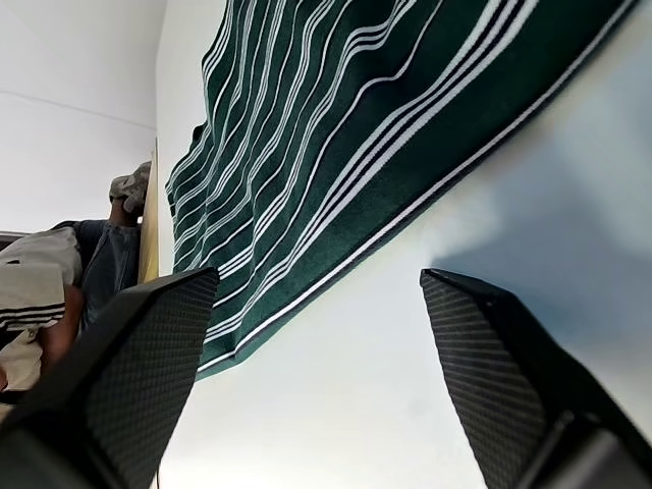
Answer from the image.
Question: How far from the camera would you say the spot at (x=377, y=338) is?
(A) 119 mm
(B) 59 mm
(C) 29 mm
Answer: A

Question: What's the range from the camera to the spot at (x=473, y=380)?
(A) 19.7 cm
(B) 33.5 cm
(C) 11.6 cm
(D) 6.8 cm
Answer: D

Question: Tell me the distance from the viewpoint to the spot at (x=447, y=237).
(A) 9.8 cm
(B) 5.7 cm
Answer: A

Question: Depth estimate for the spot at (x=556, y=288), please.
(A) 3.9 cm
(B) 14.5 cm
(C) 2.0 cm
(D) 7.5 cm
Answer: D

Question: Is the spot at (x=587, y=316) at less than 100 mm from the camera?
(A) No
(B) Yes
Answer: B

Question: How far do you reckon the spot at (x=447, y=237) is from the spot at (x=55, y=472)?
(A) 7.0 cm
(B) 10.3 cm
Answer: B

